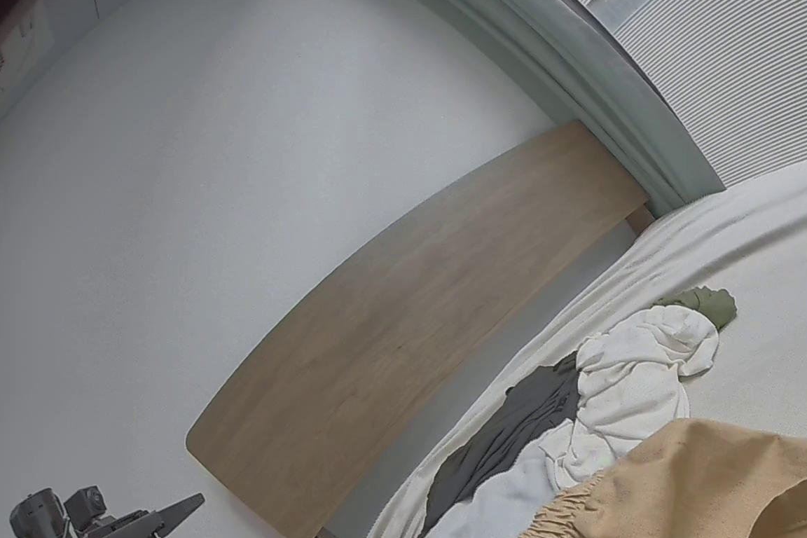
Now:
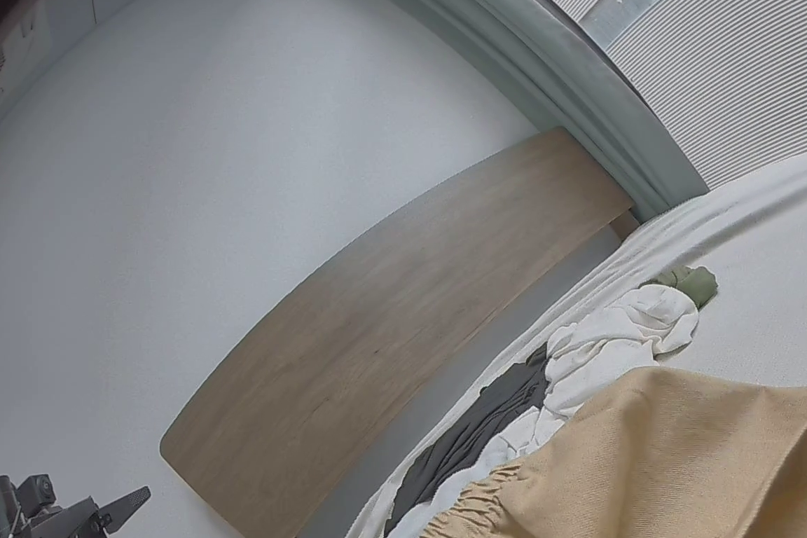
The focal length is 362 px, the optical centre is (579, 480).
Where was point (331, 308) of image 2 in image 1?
[354, 305]
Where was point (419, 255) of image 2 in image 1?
[440, 251]
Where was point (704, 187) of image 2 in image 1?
[718, 183]
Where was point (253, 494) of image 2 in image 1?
[281, 486]
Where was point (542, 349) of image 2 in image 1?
[570, 358]
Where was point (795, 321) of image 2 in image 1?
[805, 361]
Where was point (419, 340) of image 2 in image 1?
[441, 336]
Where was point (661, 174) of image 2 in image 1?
[676, 169]
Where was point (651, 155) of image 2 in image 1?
[667, 152]
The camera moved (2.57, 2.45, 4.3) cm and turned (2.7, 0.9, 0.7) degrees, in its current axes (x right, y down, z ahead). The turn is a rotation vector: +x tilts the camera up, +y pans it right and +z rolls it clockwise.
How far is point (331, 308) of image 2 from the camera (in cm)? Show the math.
Same point in image 1: (354, 305)
Lens distortion: too large to triangulate
Estimated depth ~ 69.0 cm
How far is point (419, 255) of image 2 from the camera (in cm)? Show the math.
Same point in image 1: (440, 251)
Lens distortion: too large to triangulate
Estimated depth ~ 77.9 cm
